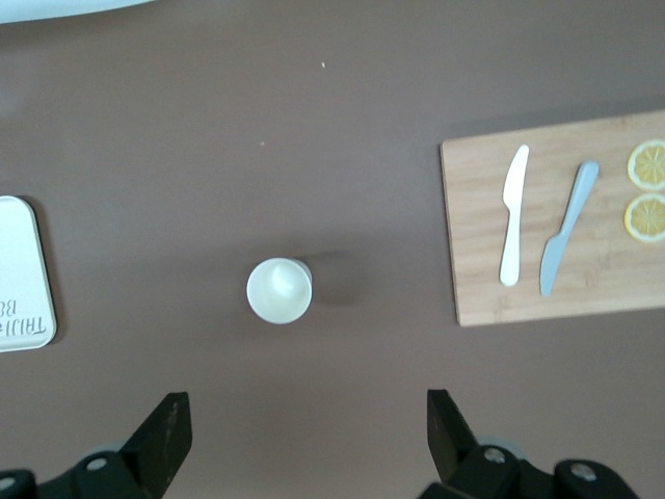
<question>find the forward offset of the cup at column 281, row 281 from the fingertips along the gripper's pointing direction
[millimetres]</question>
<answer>366 mm</answer>
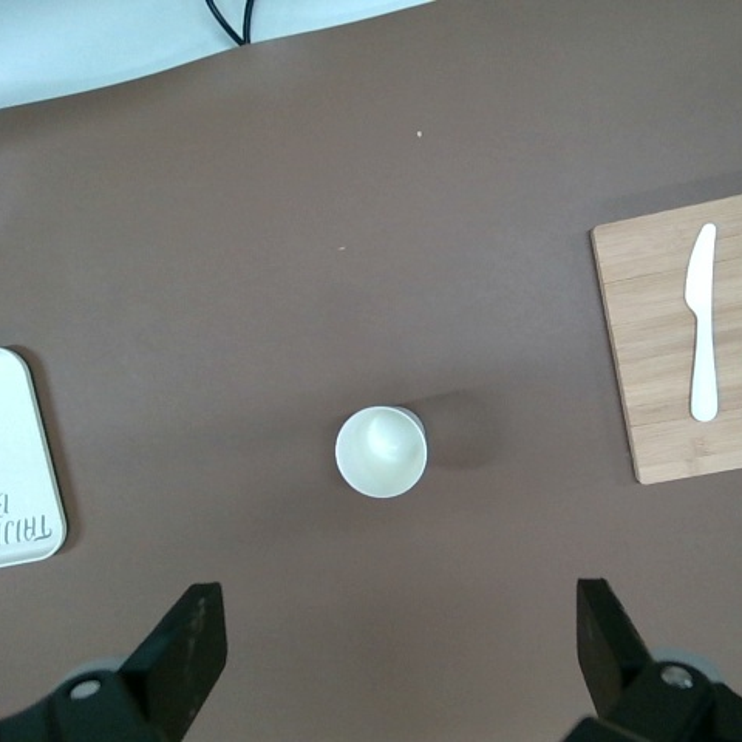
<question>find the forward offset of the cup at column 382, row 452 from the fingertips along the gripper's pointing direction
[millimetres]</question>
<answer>382 mm</answer>
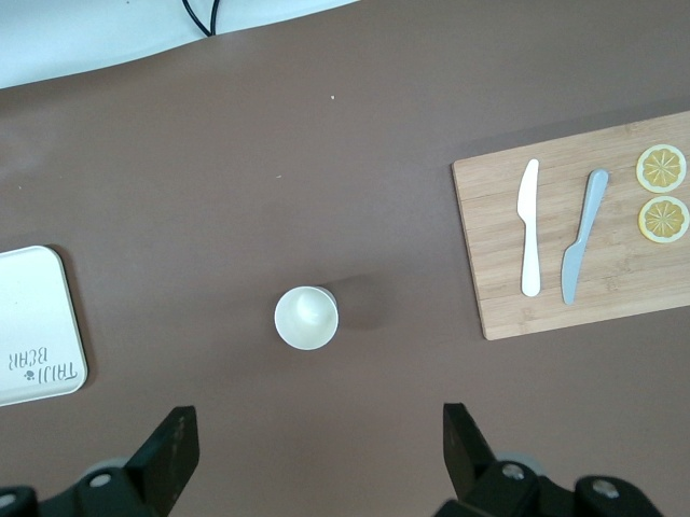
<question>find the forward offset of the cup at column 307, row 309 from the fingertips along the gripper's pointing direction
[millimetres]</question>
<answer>385 mm</answer>
